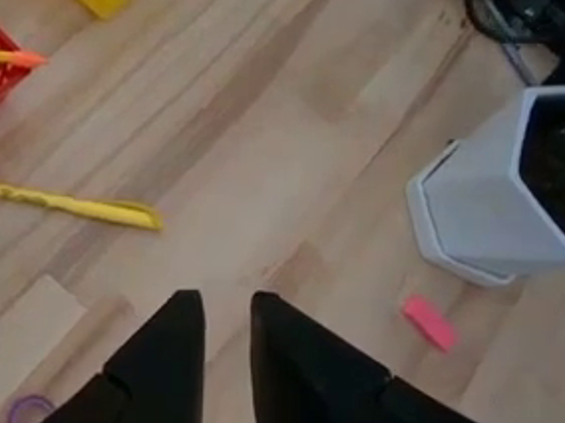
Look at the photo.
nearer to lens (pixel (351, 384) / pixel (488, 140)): pixel (351, 384)
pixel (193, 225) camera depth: 50.9 cm
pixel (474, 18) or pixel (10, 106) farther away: pixel (474, 18)
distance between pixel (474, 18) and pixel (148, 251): 43.3 cm
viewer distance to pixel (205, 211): 51.7 cm
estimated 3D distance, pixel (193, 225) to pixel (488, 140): 23.5 cm
